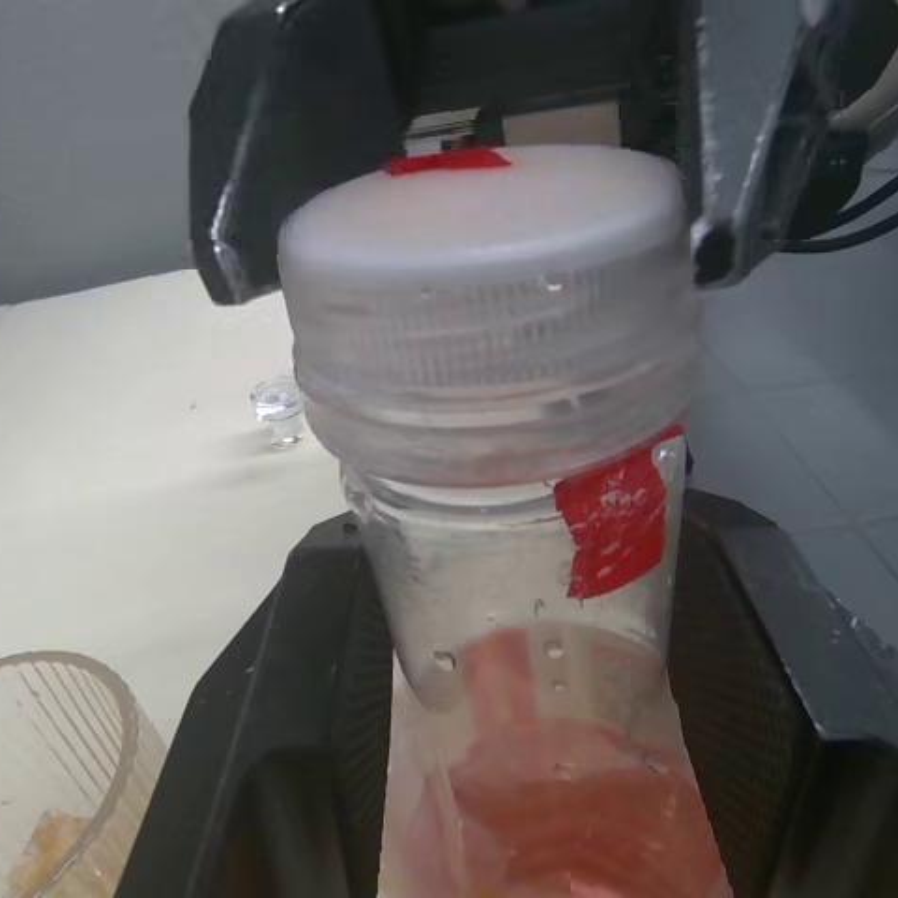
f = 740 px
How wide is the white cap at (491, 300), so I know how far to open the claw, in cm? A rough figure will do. 3 centimeters or so.
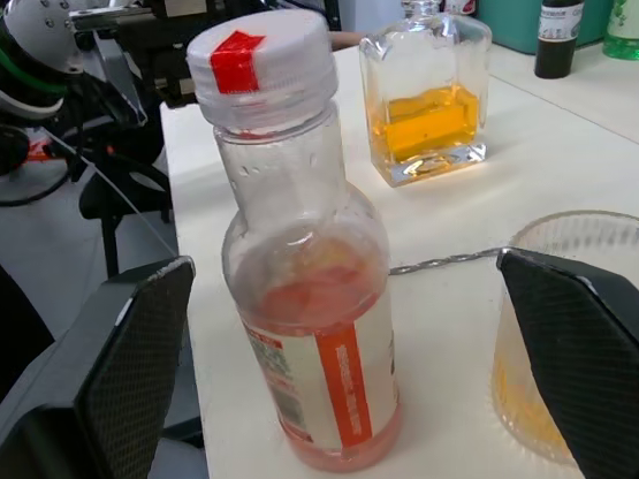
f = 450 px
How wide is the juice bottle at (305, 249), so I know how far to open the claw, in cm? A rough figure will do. 6 centimeters or so.
